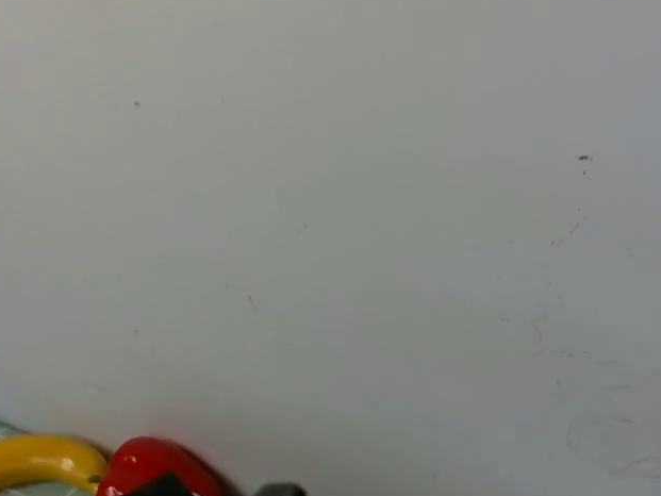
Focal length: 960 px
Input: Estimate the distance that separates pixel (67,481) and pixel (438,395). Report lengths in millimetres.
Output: approximately 358 millimetres
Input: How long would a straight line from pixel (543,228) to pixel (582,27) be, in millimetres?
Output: approximately 111 millimetres
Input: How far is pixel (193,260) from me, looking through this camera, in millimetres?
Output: approximately 639 millimetres
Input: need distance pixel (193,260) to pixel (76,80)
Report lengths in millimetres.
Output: approximately 127 millimetres
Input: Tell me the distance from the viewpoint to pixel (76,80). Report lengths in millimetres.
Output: approximately 600 millimetres
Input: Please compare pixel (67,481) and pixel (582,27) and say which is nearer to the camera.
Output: pixel (582,27)
